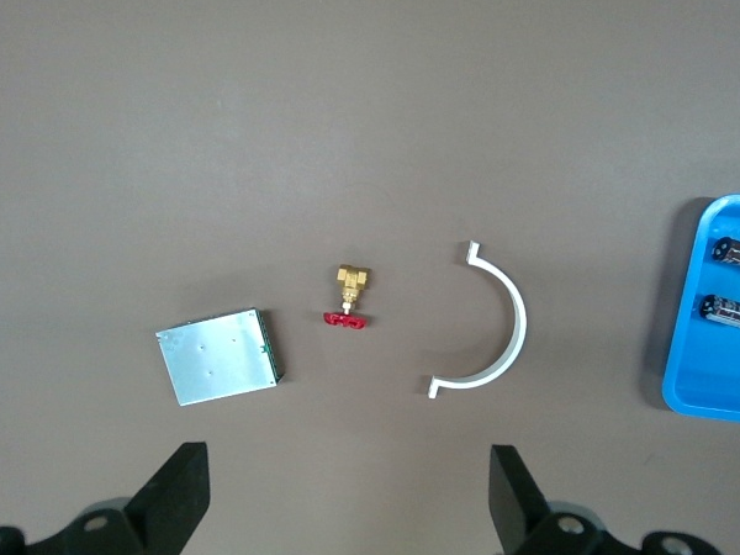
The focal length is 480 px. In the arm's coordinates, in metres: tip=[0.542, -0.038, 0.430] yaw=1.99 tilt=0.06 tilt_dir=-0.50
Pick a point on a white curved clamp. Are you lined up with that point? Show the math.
White curved clamp: pixel (486, 376)
Going straight down, the gripper lands at: (388, 295)
Offset right in the image ≈ 0.118 m
Offset up in the image ≈ -0.099 m
Image right, in the arm's axes = (cos(yaw), sin(yaw)) = (cos(1.99), sin(1.99)) = (-0.407, 0.913)
Image up, in the arm's axes = (-sin(yaw), cos(yaw)) = (-0.913, -0.407)
Move = offset right × image right + offset up × image up = 0.118 × (-0.407, 0.913) + (-0.099) × (-0.913, -0.407) = (0.042, 0.148) m
Target = tip + move = (0.542, -0.038) + (0.042, 0.148) = (0.584, 0.110) m
Distance to move = √(0.042² + 0.148²) = 0.154 m
Lined up (within 0.02 m)? 0.154 ≥ 0.02, so no
